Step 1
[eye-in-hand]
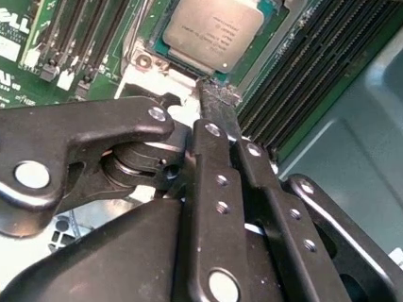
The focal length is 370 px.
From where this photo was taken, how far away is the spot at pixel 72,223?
I'd say 29.5 centimeters.
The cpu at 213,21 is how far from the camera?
18.9 centimeters from the camera.
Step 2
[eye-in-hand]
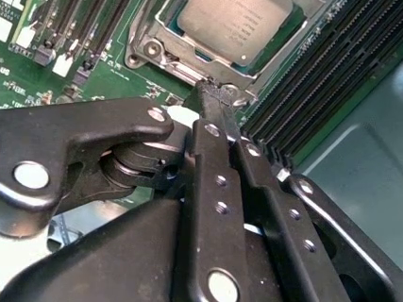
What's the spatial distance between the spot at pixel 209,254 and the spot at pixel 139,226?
Just about 1.6 centimeters.
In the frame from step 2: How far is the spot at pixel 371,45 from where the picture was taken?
Depth: 19.0 centimeters.
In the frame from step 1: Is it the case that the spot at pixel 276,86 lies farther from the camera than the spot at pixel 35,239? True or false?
True
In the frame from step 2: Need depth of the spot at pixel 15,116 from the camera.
It's about 8.0 centimeters away.
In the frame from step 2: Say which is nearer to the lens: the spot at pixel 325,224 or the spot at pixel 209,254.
The spot at pixel 209,254, by the look of it.
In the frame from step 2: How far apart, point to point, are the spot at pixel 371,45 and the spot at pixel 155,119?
Straight line: 13.4 centimeters.
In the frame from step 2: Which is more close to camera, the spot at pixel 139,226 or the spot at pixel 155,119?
It's the spot at pixel 139,226.
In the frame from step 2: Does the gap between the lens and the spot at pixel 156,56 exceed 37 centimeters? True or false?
False
